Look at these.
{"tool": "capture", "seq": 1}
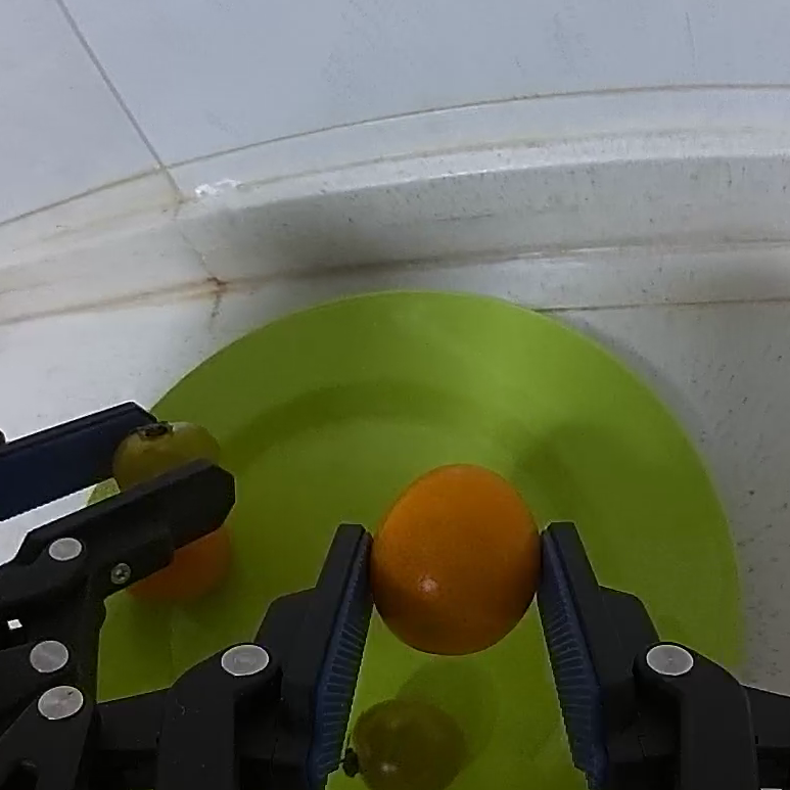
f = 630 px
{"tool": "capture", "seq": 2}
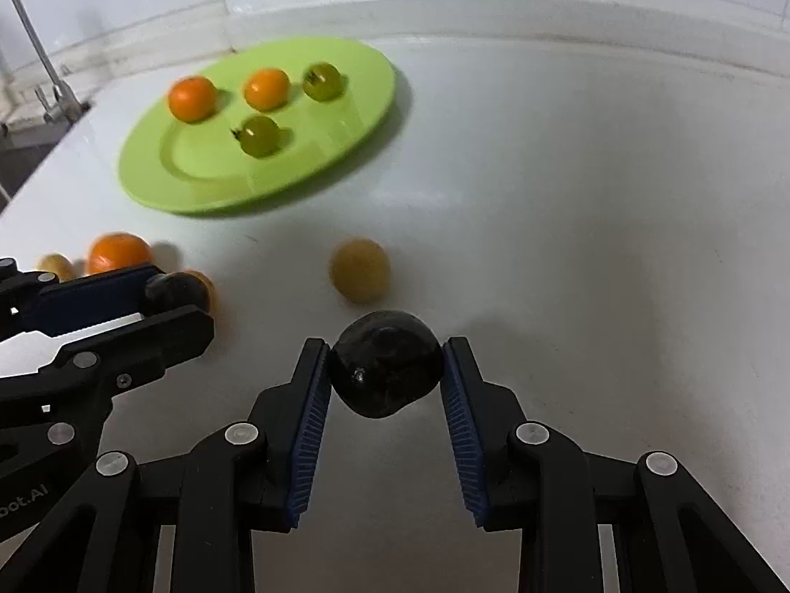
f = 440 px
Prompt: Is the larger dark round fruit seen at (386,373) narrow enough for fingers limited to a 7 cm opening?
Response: Yep

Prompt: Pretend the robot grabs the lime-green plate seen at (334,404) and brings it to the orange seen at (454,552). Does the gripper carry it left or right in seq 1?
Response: Right

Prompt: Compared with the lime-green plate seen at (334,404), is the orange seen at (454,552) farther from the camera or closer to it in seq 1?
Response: Closer

